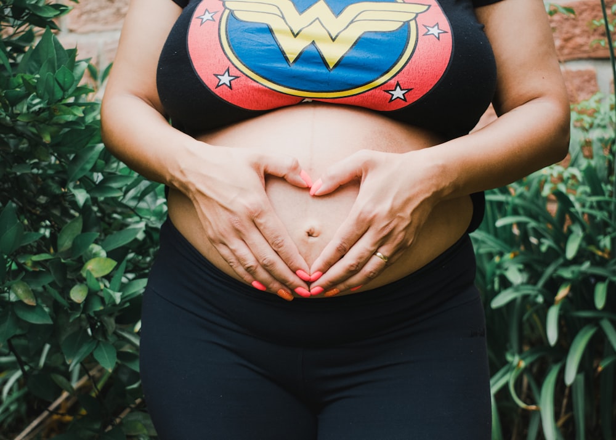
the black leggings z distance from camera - 92.5cm
